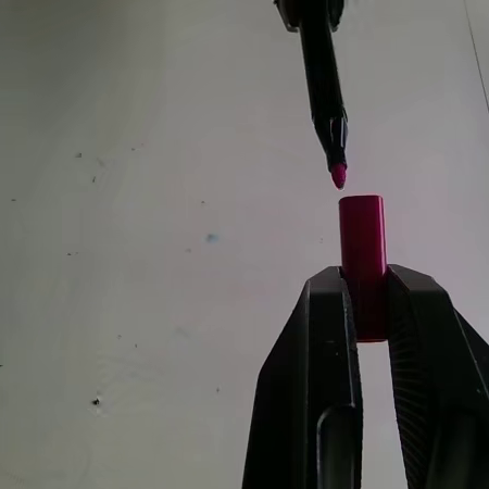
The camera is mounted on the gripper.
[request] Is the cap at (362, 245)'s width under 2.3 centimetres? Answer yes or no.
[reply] Yes.
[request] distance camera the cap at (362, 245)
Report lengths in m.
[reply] 0.098 metres.
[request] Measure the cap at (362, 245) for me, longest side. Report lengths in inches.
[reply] 1.3 inches.
